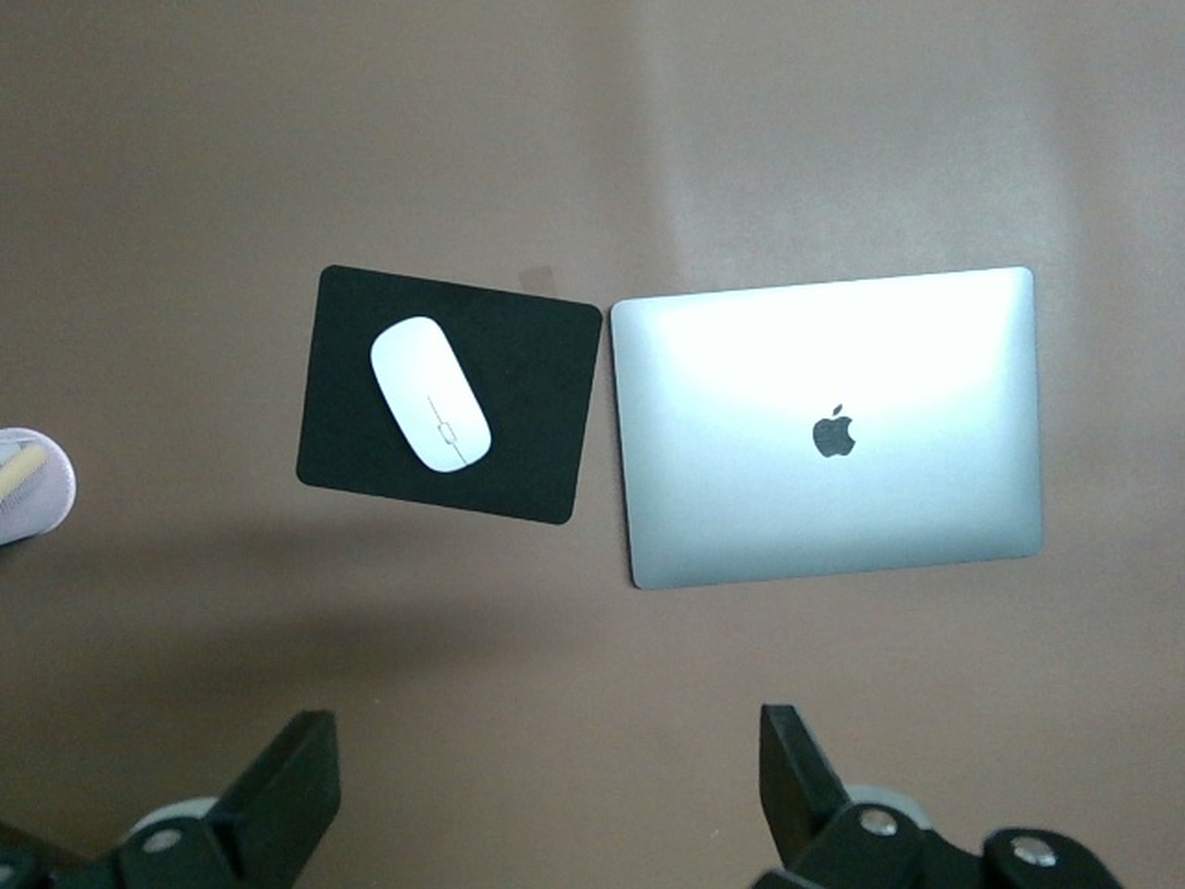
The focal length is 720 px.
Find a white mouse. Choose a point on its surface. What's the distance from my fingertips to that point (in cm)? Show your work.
Where the fingertips would meet: pixel (553, 723), depth ≈ 16.4 cm
White mouse: pixel (434, 406), depth ≈ 50.3 cm
Forward = object depth - fingertip depth = 50.3 - 16.4 = 33.9 cm
Right of the fingertips ≈ -10.5 cm
Down from the fingertips ≈ -9.4 cm
Straight-line distance = √(forward² + right² + down²) = √(33.9² + (-10.5)² + (-9.4)²) = 36.7 cm
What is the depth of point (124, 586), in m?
0.538
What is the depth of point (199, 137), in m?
0.508
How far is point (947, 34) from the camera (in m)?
0.498
